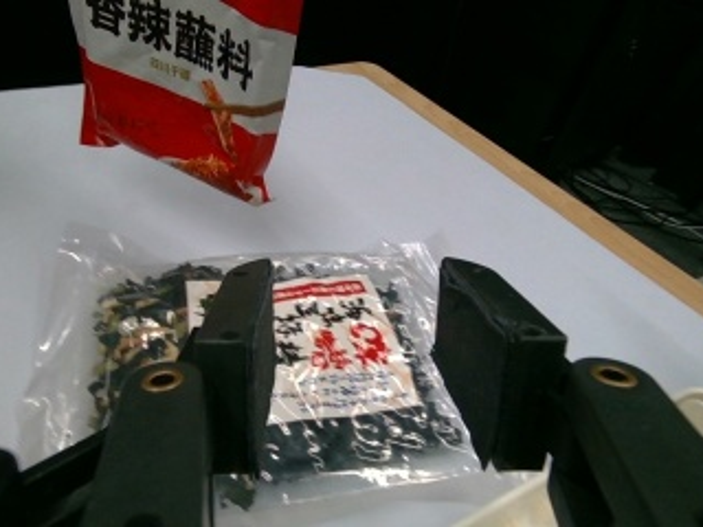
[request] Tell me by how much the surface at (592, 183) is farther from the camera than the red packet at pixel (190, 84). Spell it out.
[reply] One thousand six hundred seventy-one millimetres.
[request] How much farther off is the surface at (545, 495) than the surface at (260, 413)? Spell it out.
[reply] One hundred forty-eight millimetres.
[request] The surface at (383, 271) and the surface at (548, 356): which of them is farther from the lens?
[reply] The surface at (383, 271).
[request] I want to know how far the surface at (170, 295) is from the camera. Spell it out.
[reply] Two hundred seventy-nine millimetres.
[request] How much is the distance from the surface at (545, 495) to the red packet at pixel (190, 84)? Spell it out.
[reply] Two hundred sixty-two millimetres.
